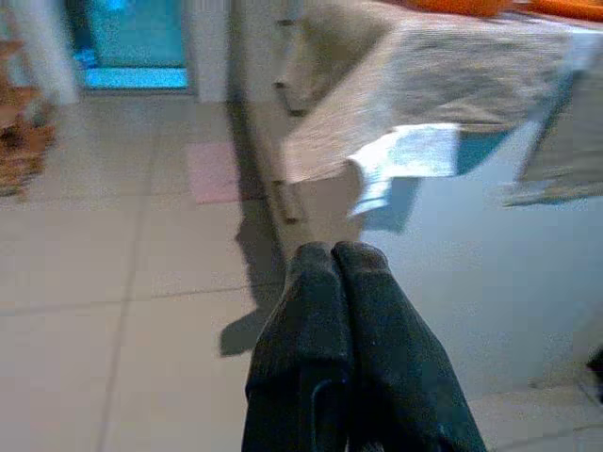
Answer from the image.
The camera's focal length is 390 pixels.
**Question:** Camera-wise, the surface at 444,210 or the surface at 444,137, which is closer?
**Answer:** the surface at 444,137

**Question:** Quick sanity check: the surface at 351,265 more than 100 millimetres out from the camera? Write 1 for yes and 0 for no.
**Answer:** 0

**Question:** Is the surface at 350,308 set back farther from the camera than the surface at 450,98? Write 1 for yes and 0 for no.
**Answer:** 0

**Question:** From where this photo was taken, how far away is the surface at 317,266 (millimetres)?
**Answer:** about 79 millimetres

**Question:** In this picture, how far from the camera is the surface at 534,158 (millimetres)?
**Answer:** about 517 millimetres

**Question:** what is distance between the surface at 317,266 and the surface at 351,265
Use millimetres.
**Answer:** about 8 millimetres

